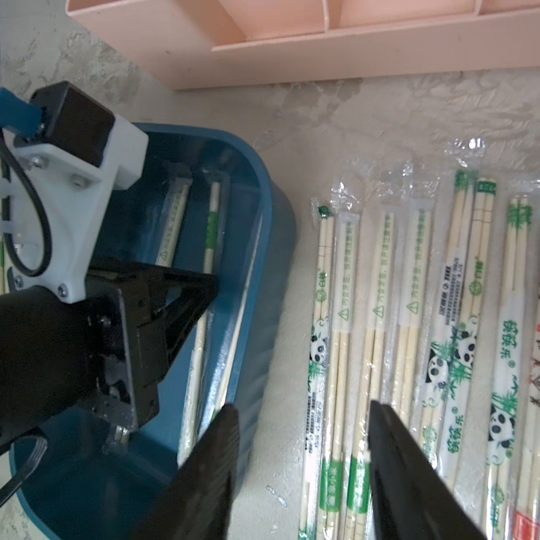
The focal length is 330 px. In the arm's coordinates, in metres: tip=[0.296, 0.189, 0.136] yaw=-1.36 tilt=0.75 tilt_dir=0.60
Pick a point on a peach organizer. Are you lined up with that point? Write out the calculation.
Peach organizer: pixel (214, 18)
Going straight down, the gripper lands at: (370, 375)
Offset right in the image ~ -0.087 m
Offset up in the image ~ 0.212 m
Image right, in the arm's axes = (cos(yaw), sin(yaw)) = (cos(-1.36), sin(-1.36)) = (0.209, -0.978)
Image up, in the arm's axes = (-sin(yaw), cos(yaw)) = (0.978, 0.209)
Move = offset right * image right + offset up * image up = -0.087 * (0.209, -0.978) + 0.212 * (0.978, 0.209) = (0.189, 0.129) m
New position = tip + move = (0.296, 0.189) + (0.189, 0.129) = (0.485, 0.318) m
Distance to move = sqrt(0.189**2 + 0.129**2) = 0.229 m
Lined up (within 0.02 m)? 0.229 >= 0.02, so no
